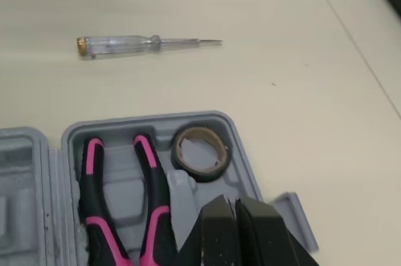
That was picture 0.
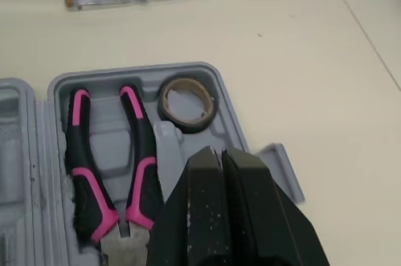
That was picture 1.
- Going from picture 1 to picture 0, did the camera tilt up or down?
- Up
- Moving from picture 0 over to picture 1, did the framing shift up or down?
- Down
